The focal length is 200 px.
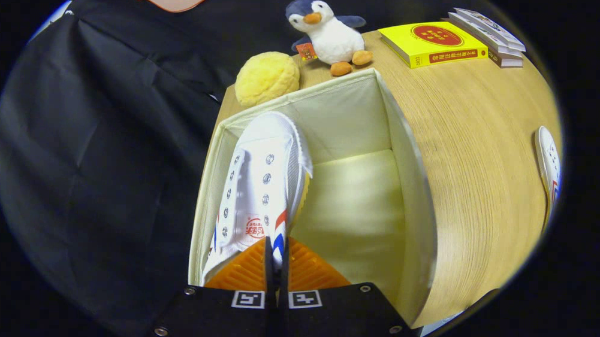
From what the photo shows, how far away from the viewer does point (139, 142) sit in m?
0.62

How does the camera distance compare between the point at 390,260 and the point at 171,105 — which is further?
the point at 171,105

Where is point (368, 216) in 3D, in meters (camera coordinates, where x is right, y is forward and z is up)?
(0.093, 0.248, -0.075)

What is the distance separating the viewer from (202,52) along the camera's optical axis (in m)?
0.61

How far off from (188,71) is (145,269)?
0.99 meters

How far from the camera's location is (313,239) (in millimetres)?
270

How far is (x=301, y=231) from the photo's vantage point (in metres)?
0.28

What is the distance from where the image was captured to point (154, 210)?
0.63 m

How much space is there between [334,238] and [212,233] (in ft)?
0.53

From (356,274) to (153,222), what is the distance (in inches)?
30.65

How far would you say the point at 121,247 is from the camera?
0.44 m

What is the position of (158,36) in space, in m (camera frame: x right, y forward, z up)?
(-0.560, 0.459, 0.626)

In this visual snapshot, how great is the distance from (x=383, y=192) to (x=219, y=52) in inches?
32.12

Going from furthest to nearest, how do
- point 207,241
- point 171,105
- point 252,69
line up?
1. point 171,105
2. point 252,69
3. point 207,241

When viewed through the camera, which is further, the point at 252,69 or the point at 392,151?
the point at 252,69

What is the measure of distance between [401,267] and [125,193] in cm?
85.6

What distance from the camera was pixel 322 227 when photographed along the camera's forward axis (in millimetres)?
271

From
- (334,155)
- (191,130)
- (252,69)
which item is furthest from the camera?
(191,130)

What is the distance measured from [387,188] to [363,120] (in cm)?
11.3

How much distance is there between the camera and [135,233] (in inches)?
20.42

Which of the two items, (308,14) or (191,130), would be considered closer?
(308,14)

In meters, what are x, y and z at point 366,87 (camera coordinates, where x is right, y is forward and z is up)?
(0.065, 0.163, 0.085)

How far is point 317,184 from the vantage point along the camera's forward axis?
0.988 ft
